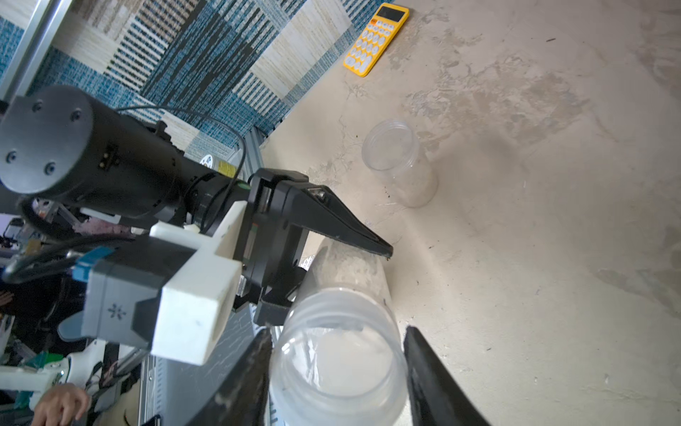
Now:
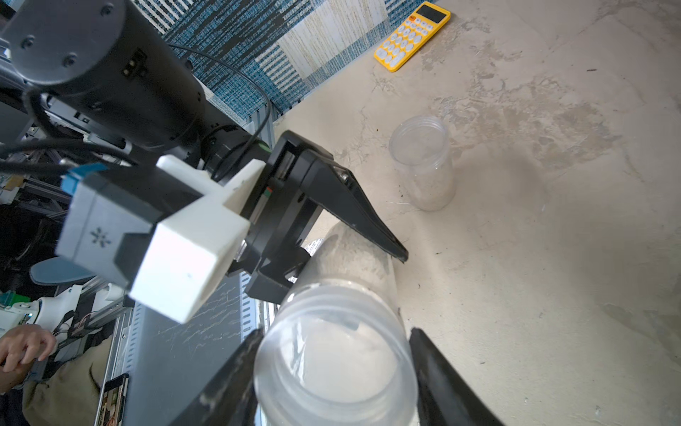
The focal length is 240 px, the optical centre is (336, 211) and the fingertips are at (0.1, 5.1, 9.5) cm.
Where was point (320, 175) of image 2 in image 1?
[296, 201]
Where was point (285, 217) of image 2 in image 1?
[275, 246]
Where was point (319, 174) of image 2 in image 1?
[296, 200]
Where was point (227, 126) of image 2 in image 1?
[206, 175]
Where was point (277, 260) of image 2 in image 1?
[278, 285]
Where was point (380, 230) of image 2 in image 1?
[363, 235]
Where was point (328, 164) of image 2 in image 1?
[302, 189]
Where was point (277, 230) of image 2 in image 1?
[271, 258]
